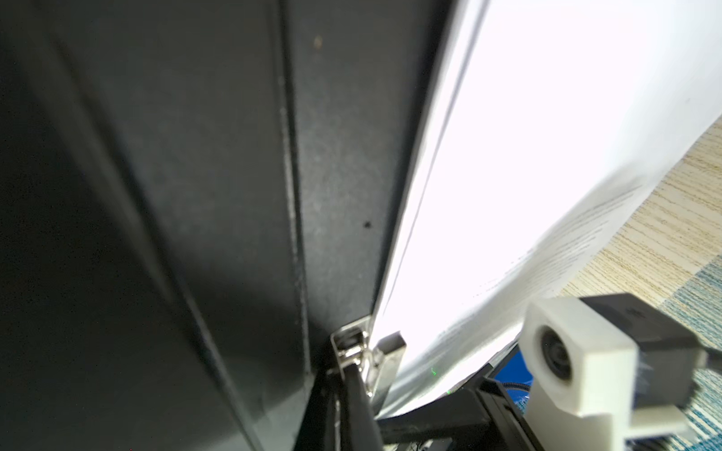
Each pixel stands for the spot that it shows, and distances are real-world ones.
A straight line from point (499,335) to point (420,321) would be 6 inches long.
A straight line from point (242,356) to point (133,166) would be 2 inches long.
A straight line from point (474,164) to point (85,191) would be 3 inches long.
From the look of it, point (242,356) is 3 inches from the camera.
